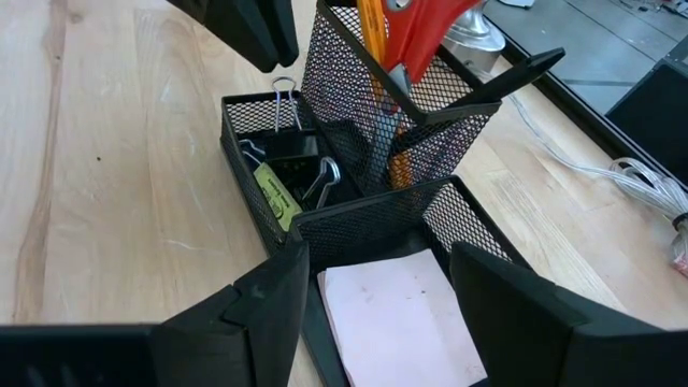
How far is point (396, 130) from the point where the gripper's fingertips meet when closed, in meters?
0.09

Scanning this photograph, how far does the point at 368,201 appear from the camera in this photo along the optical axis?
0.561ft

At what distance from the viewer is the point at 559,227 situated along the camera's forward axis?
280 mm

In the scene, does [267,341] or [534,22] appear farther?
[534,22]

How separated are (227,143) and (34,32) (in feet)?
0.59

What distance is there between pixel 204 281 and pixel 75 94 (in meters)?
0.16

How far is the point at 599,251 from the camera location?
0.28 metres

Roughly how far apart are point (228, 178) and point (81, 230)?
0.264 feet

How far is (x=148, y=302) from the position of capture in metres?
0.16

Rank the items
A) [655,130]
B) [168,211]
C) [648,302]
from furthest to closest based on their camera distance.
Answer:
[655,130]
[648,302]
[168,211]

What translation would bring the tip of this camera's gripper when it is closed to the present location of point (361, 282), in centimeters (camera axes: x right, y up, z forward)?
(-0.2, -2.9, 8.0)

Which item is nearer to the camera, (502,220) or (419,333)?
(419,333)

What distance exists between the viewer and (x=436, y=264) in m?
0.21

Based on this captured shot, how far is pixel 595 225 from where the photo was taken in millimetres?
295

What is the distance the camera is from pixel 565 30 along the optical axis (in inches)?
140.84

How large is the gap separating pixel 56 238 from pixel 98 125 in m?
0.08

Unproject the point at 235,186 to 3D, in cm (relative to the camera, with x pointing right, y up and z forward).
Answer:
(-6.9, 0.5, 21.8)

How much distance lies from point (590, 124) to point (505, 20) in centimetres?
357.1

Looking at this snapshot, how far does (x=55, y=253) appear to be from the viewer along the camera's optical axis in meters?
0.17

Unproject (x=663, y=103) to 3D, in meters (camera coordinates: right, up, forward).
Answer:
(1.546, 0.444, 1.670)

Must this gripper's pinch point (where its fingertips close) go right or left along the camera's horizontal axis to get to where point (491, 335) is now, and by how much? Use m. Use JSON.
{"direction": "right", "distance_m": 0.024}

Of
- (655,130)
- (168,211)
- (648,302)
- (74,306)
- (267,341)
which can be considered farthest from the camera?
(655,130)

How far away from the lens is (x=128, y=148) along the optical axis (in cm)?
21.3

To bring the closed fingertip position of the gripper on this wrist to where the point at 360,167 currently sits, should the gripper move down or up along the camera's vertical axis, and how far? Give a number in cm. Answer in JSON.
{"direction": "up", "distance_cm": 3.4}

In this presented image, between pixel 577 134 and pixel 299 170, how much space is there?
0.34 m

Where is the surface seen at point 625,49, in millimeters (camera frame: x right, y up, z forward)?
(2907, 1510, 3572)
